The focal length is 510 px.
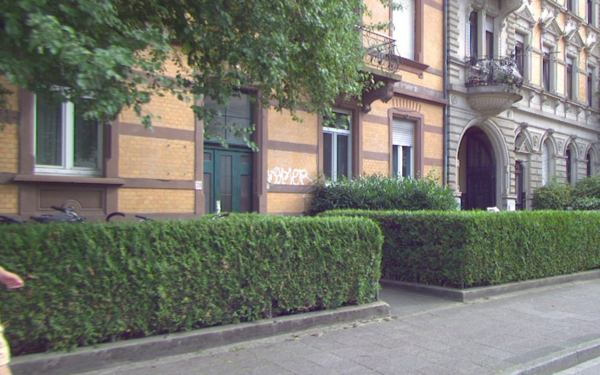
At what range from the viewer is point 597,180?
66.5ft

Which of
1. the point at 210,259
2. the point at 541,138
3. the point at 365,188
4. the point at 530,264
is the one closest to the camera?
the point at 210,259

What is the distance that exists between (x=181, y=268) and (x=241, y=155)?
266 inches

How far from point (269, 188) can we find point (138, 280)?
274 inches

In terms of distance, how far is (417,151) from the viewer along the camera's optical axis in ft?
49.2

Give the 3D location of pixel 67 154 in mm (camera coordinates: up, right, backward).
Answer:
(540, -4016, -9472)

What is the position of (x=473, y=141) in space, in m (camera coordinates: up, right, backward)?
(1.69, 6.64, -19.04)

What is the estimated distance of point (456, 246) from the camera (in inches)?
294

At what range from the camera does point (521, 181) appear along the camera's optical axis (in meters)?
19.0

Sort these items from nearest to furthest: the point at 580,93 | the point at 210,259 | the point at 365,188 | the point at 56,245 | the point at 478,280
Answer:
the point at 56,245, the point at 210,259, the point at 478,280, the point at 365,188, the point at 580,93

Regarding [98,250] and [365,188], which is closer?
[98,250]

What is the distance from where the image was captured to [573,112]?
69.6 feet

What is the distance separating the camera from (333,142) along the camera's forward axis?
1321 centimetres

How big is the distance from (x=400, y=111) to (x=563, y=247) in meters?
6.70

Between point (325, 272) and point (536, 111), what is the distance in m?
16.4

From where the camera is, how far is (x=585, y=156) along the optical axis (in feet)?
72.1

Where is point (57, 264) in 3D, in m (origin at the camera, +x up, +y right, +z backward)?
(-0.61, -1.98, -4.45)

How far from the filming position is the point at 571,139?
69.5ft

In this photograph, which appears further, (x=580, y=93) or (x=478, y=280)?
(x=580, y=93)

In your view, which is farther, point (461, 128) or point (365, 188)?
point (461, 128)

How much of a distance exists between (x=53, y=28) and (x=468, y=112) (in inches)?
589

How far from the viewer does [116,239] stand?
469 cm

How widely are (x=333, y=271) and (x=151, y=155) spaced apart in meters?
5.41
